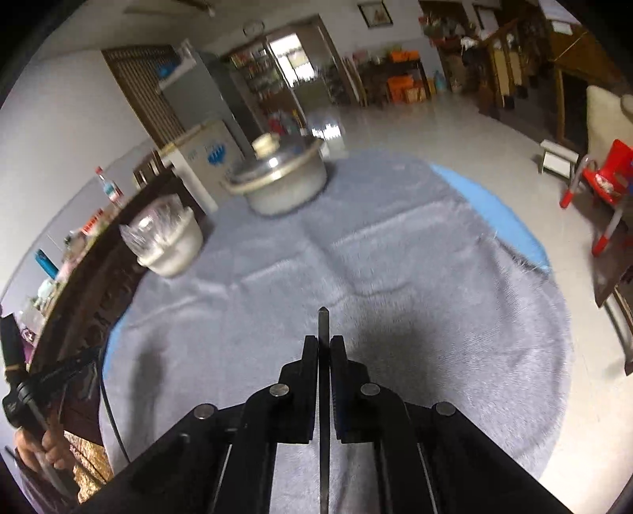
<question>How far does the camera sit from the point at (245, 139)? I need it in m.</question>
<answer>2.41 metres</answer>
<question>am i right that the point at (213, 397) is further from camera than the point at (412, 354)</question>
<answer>yep</answer>
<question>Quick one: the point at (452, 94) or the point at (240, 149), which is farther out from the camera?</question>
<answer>the point at (452, 94)</answer>
